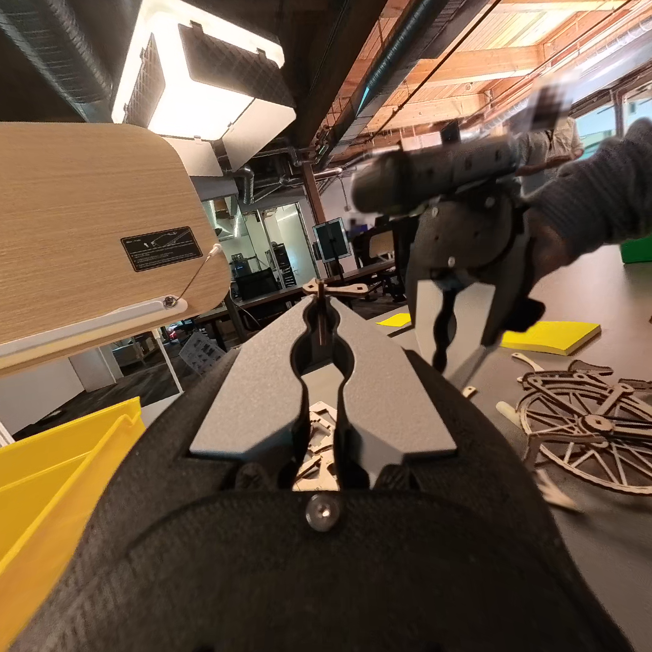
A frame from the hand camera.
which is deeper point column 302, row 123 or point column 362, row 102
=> point column 302, row 123
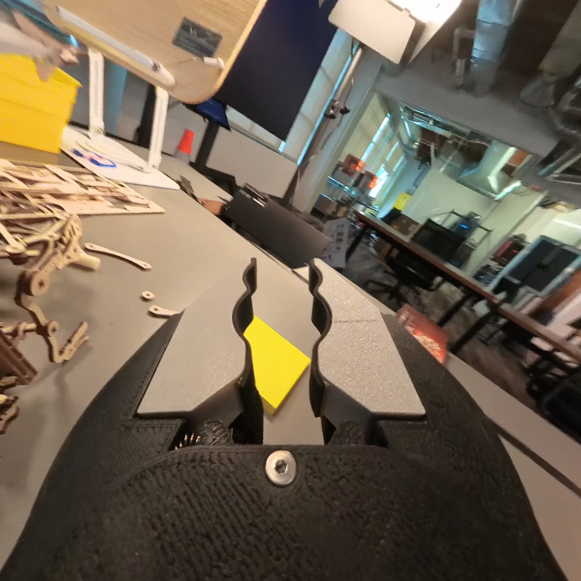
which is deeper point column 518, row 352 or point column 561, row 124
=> point column 518, row 352
